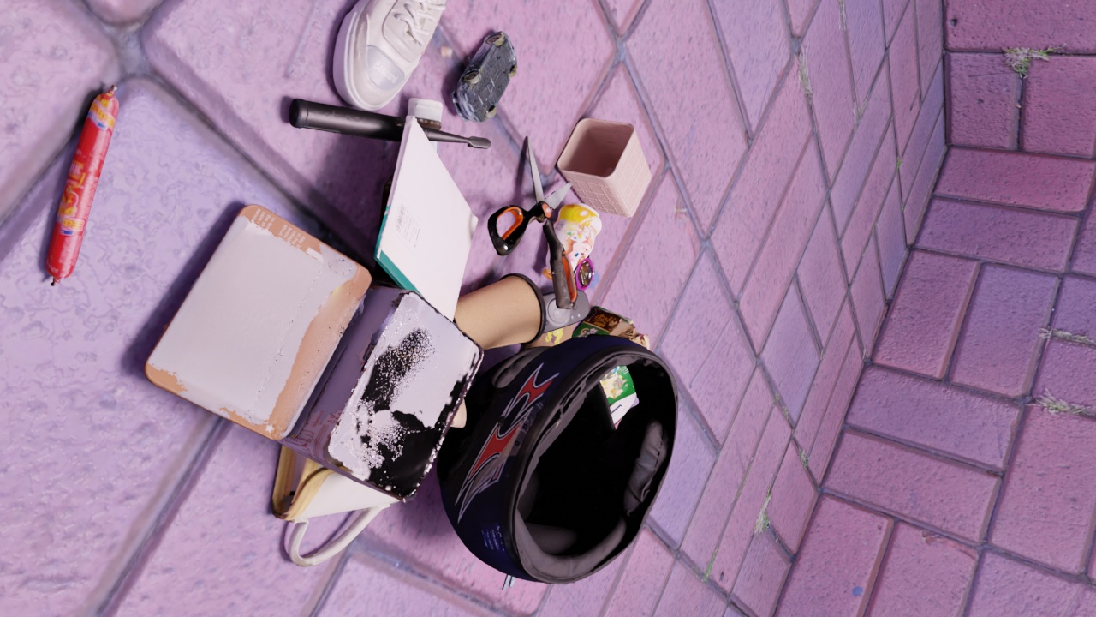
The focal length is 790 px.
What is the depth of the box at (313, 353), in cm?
71.8
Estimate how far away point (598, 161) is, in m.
1.047
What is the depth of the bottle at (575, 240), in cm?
107.3
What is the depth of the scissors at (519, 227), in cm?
97.4
